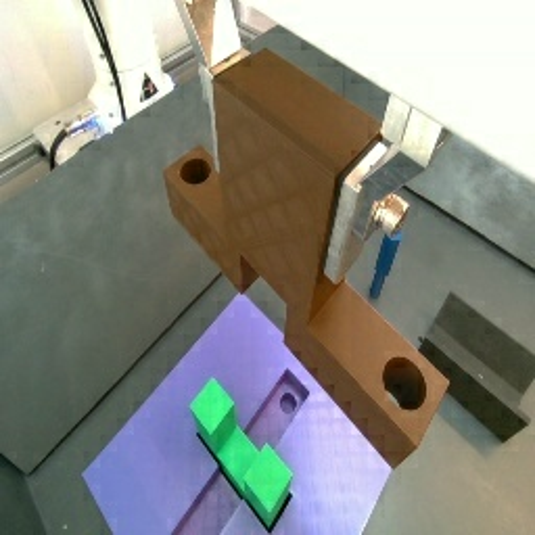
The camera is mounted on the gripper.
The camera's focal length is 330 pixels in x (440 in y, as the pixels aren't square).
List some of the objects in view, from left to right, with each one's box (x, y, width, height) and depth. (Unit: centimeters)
- purple board: [84, 297, 307, 238]; 32.5 cm
- green plastic block: [190, 378, 46, 78]; 30.2 cm
- green plastic block: [217, 426, 42, 71]; 32.5 cm
- green plastic block: [245, 445, 48, 82]; 27.2 cm
- blue peg: [370, 232, 31, 67]; 41.6 cm
- dark gray stepped block: [420, 295, 115, 146]; 41.9 cm

